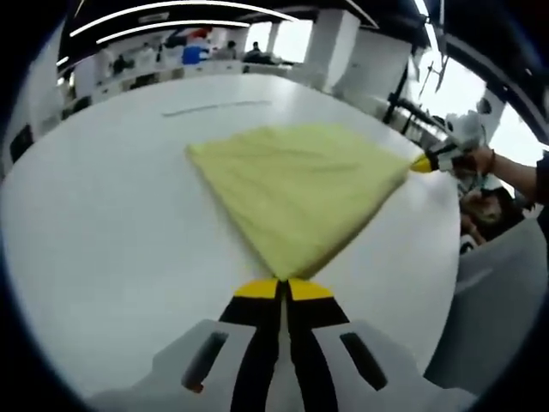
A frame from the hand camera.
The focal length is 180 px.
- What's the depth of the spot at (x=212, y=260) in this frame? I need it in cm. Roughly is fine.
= 13
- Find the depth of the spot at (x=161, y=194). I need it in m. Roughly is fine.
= 0.16
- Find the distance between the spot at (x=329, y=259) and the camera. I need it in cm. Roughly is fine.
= 15
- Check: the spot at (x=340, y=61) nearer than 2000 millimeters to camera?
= nope
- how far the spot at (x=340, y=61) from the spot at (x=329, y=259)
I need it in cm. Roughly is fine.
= 471
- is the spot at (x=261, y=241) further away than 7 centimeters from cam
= yep
